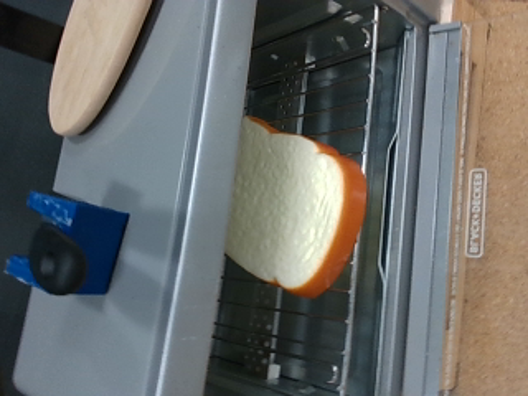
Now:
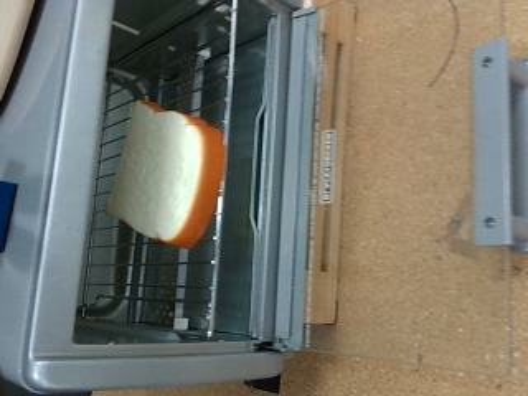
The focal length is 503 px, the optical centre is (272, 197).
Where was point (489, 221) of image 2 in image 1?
out of view
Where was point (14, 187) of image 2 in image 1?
[125, 217]
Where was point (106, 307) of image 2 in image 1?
hidden
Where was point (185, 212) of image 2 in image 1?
[318, 258]
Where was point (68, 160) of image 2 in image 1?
[204, 197]
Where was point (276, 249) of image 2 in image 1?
[405, 303]
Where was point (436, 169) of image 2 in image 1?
out of view
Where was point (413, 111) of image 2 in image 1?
out of view
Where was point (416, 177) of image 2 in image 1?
out of view
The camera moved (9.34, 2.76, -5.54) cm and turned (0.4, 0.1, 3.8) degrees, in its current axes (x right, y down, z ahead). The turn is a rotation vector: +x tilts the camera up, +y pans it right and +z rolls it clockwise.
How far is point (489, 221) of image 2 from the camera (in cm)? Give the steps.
Match in image 1: out of view, so can't triangulate
Estimated depth ≈ 30.4 cm
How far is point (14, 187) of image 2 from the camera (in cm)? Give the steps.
Match in image 1: (125, 217)
Lens distortion: small
With the camera's turn undone = (125, 217) rotated by (-0.4, -0.1, -3.8) degrees = (126, 230)
Shift in x = 126 - 14 = 112 px
Pixels from centre = 126 - 272 = -146 px
Depth = (focal length × move right - pixels from centre × move ahead) / shift = (503 × 9.34 - (-146) × (-5.54)) / 112 = (4698.02 - 808.84) / 112 = 3889.18 / 112 = 34.7 cm
